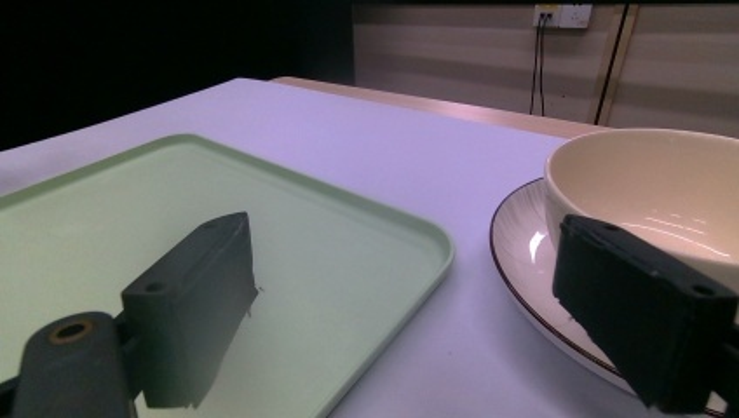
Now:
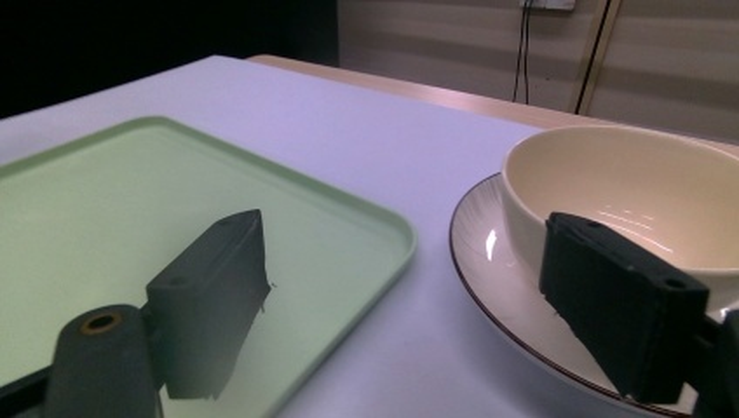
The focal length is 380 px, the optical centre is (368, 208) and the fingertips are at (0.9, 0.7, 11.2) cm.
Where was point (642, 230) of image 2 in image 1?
[693, 236]
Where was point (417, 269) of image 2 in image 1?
[455, 279]
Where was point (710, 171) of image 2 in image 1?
out of view
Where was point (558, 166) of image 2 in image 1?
[600, 169]
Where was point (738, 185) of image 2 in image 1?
out of view
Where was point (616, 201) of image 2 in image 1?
[662, 205]
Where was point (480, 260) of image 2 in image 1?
[519, 266]
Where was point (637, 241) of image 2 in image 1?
[679, 245]
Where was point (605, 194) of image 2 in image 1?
[651, 197]
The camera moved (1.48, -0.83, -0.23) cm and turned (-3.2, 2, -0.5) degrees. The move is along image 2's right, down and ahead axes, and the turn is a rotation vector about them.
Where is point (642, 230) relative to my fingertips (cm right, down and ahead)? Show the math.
Match in image 1: (693, 236)
Lens distortion: small
Without the rotation = (693, 236) rotated by (3.2, -2, 0.5) degrees = (670, 217)
Shift in x = 670 - 642 = 28 px
Pixels from centre = 670 - 368 = 302 px
Depth = (focal length × move right - pixels from centre × move ahead) / shift = (380 × 1.48 - 302 × (-0.23)) / 28 = (562.4 - (-69.46)) / 28 = 631.86 / 28 = 22.6 cm
Right of the camera = (x - centre x) × depth / focal length = (642 - 368) × 22.6 / 380 = 16.3 cm
Down from the camera = (y - centre y) × depth / focal length = (230 - 208) × 22.6 / 380 = 1.3 cm
Offset = (right, down, depth) - fingertips = (16.3, 1.3, 22.6) - (0.9, 0.7, 11.2) = (15.4, 0.6, 11.4) cm
Between the fingers? no
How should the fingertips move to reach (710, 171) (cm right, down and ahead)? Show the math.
Match in image 1: out of view, so can't triangulate
Estimated depth ≈ 19.5 cm
Right of the camera ≈ 17.7 cm
Down from the camera ≈ -1.9 cm
Offset = (right, down, depth) - fingertips = (17.7, -1.9, 19.5) - (0.9, 0.7, 11.2) = (16.8, -2.6, 8.3) cm
Between the fingers? no
